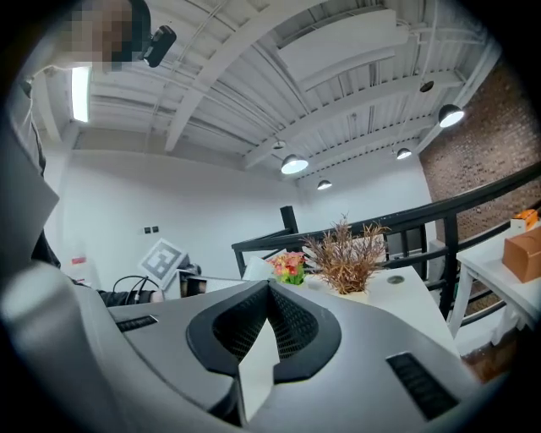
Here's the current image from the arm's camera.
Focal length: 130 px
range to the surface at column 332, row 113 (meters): 2.30
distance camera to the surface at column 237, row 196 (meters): 3.55
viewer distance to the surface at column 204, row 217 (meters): 2.78
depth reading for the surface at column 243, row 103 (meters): 2.04
